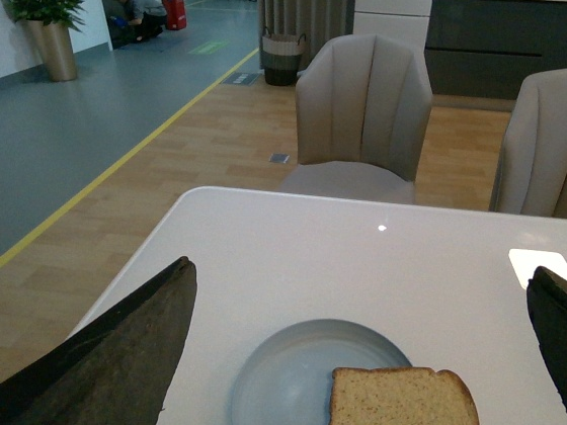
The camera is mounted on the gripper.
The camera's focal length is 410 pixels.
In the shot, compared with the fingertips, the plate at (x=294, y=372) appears lower.
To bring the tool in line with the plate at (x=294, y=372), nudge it left.
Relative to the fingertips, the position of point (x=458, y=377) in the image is lower.
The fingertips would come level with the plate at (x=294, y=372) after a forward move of 22 cm.
